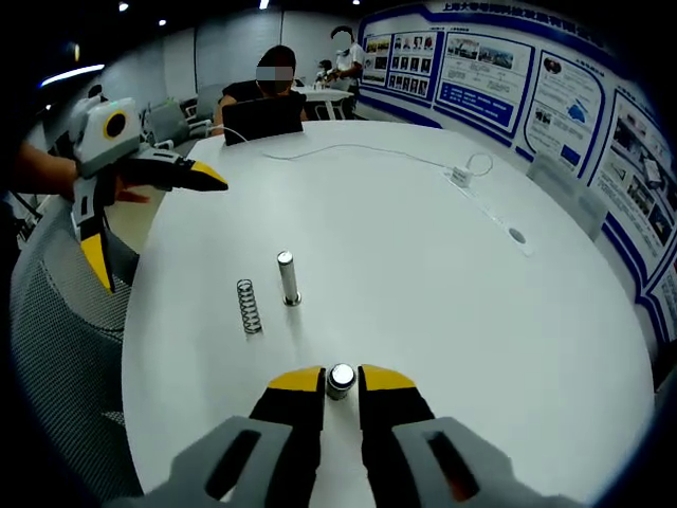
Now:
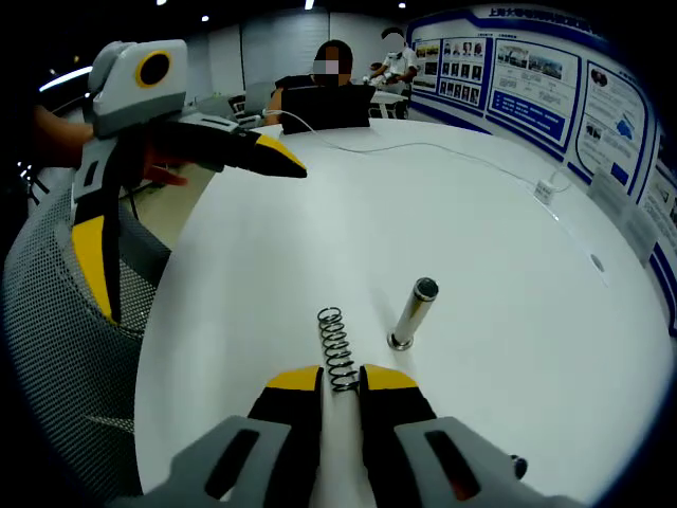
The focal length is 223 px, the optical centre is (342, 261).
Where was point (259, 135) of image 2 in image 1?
[193, 163]
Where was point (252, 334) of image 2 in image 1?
[198, 303]
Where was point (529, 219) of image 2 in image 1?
[434, 202]
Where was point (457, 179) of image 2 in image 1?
[367, 175]
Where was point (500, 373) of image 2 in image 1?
[374, 322]
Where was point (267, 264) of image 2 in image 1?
[207, 257]
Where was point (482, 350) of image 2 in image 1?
[357, 305]
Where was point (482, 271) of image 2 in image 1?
[367, 248]
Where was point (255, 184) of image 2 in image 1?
[200, 197]
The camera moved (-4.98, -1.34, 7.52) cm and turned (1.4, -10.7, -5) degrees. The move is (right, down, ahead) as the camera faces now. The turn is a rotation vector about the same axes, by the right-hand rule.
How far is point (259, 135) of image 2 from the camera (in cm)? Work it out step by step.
Match in image 1: (193, 163)
Lens distortion: too large to triangulate
Estimated depth ~ 14.4 cm
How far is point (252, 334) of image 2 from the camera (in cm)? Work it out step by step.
Match in image 1: (198, 303)
Lens distortion: too large to triangulate
Estimated depth ~ 13.7 cm
